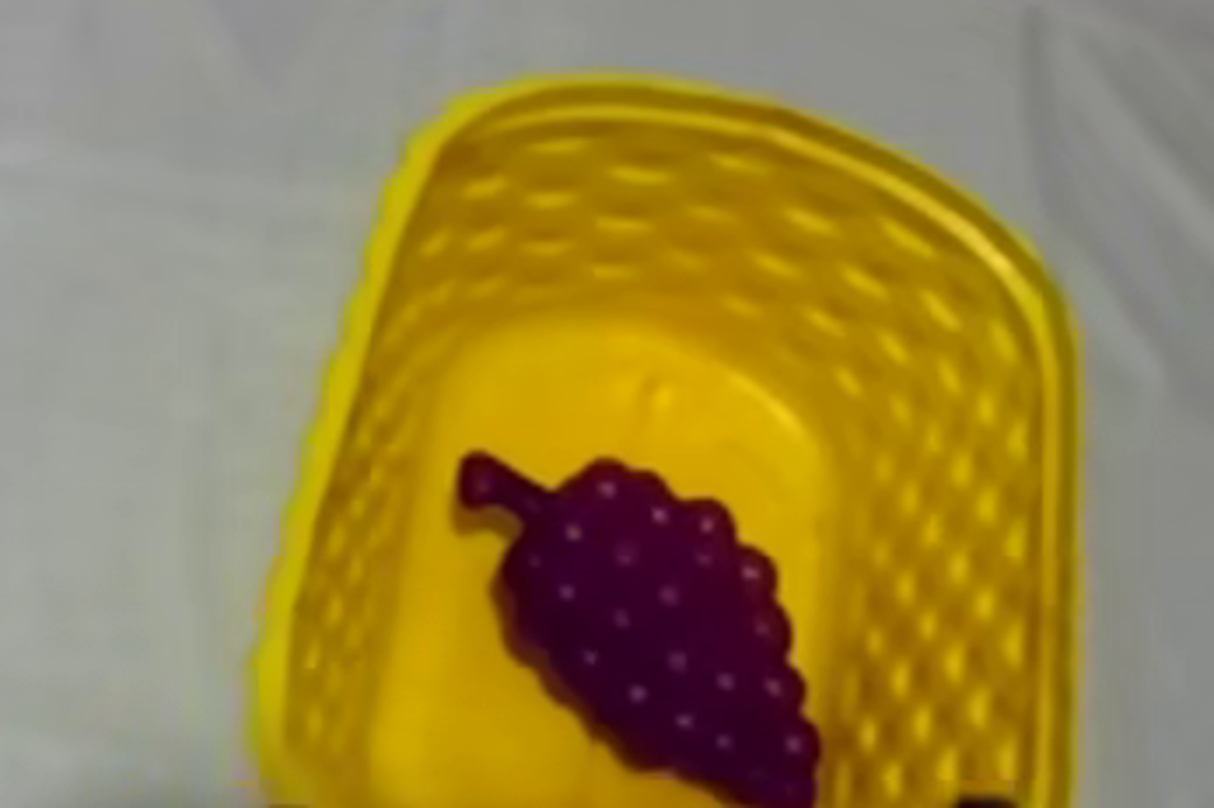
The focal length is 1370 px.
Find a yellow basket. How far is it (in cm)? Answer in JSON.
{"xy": [687, 288], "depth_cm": 37.7}
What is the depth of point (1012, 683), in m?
0.326
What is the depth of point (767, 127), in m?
0.331
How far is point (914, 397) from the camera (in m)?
0.369
